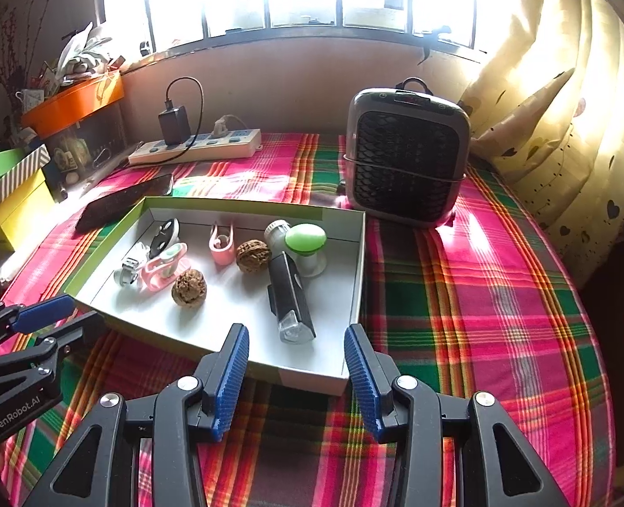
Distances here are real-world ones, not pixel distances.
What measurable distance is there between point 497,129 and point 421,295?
14.64 inches

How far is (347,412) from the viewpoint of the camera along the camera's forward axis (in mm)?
145

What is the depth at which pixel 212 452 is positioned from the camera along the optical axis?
0.403 ft

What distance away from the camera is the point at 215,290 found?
8.39 inches

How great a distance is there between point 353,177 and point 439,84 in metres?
0.377

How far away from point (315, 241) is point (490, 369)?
6.70 inches

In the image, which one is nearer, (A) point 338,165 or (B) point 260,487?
(B) point 260,487

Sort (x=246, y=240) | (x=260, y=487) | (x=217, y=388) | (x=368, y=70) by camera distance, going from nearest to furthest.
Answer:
(x=217, y=388)
(x=260, y=487)
(x=246, y=240)
(x=368, y=70)

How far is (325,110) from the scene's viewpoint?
0.493 meters

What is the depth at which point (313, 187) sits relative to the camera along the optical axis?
0.331 m

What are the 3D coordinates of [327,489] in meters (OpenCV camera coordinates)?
(0.011, 0.132, 0.110)

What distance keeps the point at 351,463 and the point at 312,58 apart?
0.583 meters

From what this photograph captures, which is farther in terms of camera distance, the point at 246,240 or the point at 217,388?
the point at 246,240

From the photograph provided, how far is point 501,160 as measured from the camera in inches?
16.49

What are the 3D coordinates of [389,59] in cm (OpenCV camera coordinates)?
(15.3, -37.0, 40.9)

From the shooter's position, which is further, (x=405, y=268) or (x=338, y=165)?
(x=338, y=165)

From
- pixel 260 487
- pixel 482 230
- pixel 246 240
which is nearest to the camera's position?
pixel 260 487

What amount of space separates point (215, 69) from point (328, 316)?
0.543 metres

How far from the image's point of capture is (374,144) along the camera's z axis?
0.227 metres

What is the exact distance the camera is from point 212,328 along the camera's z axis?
0.187 metres

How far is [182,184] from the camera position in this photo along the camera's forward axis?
1.143ft

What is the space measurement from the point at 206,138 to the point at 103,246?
0.293 meters

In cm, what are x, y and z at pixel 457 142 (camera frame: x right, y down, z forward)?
(12.6, -9.5, 19.5)
